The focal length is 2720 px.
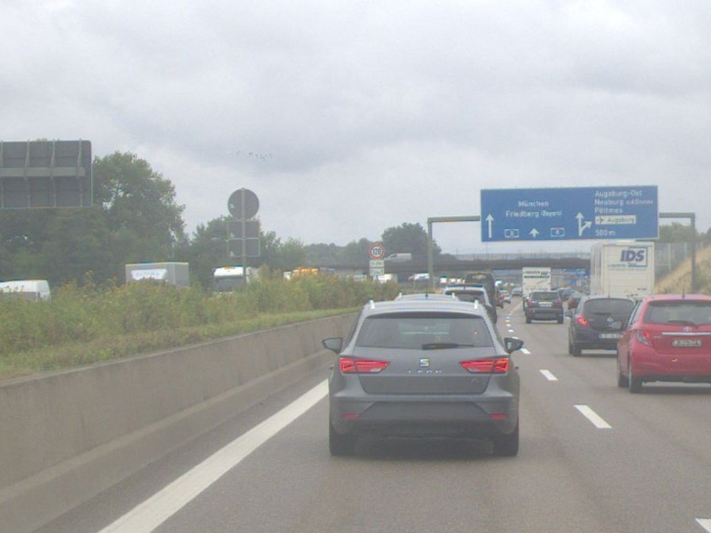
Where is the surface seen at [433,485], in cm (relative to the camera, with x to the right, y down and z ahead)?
(59, 167, 2078)

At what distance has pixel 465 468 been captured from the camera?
22857 mm

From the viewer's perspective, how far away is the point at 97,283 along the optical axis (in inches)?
1535

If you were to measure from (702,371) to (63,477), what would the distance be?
2237 cm

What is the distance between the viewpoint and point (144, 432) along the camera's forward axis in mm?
22053

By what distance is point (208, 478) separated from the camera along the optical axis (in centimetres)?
2158

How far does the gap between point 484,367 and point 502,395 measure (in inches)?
11.1

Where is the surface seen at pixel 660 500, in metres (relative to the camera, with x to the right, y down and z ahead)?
(2.21, 1.69, 19.57)

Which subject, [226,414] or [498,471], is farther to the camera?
[226,414]

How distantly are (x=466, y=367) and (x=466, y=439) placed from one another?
1.99ft

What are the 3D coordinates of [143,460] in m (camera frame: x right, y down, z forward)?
(-1.66, 1.51, 21.32)

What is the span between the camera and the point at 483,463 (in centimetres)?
2348

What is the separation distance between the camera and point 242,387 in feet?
101

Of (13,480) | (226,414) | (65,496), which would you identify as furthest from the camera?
(226,414)

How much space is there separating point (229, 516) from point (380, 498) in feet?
5.88

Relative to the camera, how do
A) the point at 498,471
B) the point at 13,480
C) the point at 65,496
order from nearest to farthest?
the point at 13,480
the point at 65,496
the point at 498,471

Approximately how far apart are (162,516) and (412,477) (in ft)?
13.8

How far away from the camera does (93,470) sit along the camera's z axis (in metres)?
18.7

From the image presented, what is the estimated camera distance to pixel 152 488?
20433mm

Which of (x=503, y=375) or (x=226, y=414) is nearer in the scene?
(x=503, y=375)

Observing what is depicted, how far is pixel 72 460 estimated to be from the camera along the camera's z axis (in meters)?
18.0

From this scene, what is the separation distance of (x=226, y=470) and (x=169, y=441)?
2.57 ft

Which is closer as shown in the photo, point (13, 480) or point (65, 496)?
point (13, 480)
